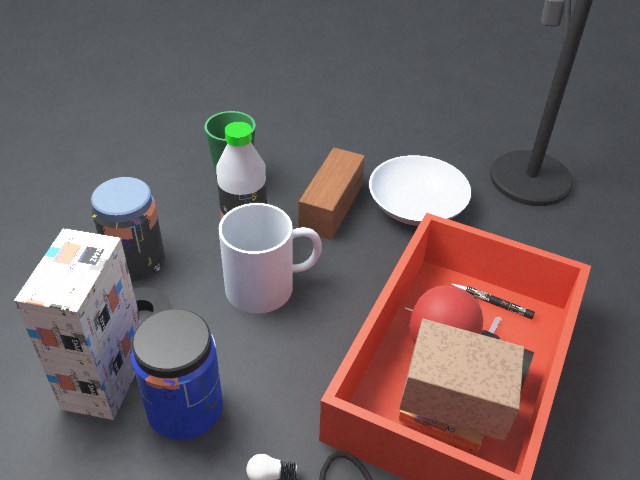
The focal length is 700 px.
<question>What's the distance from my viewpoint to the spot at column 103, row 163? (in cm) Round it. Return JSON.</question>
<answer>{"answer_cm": 104}</answer>
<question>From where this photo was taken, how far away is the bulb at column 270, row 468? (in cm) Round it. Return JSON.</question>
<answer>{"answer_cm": 67}</answer>
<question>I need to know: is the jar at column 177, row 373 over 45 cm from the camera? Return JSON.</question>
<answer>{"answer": true}</answer>
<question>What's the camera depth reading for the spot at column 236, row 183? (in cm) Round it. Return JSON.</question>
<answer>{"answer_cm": 82}</answer>
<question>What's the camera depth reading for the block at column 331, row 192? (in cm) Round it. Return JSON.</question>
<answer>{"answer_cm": 92}</answer>
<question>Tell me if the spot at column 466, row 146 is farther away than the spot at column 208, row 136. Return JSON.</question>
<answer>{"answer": true}</answer>
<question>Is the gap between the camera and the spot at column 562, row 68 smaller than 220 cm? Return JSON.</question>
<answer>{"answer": true}</answer>
